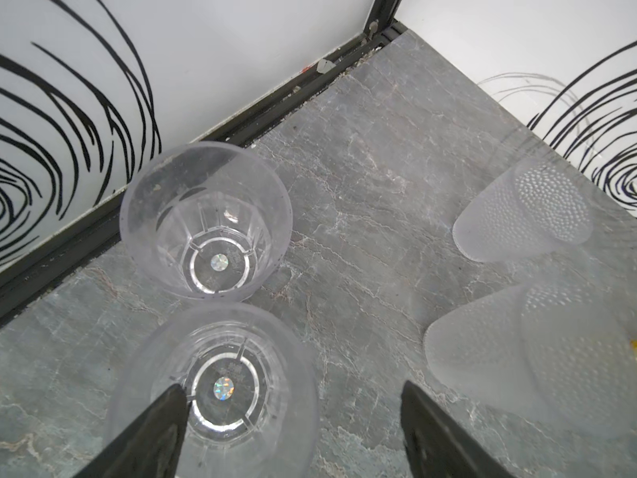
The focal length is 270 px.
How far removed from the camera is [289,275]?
227 millimetres

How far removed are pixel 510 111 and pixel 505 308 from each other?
394mm

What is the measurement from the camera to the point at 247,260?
8.43 inches

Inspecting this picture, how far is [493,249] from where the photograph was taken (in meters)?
0.258

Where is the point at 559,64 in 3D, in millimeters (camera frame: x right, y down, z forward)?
(316, -216, 389)

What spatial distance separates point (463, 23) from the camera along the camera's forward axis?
417mm

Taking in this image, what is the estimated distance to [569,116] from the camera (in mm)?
413

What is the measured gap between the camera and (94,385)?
16.1cm

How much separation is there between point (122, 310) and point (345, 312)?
0.172 meters

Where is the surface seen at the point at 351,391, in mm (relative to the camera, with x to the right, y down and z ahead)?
(24, 110, 209)

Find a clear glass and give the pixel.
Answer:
(212, 388)

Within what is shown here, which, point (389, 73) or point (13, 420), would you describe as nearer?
point (13, 420)

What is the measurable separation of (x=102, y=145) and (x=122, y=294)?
122mm

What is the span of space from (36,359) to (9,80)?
161 millimetres

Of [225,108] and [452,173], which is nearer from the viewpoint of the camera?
[225,108]

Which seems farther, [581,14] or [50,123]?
[581,14]

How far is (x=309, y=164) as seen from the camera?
27.5 centimetres

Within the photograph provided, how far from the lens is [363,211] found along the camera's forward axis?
27.3 centimetres
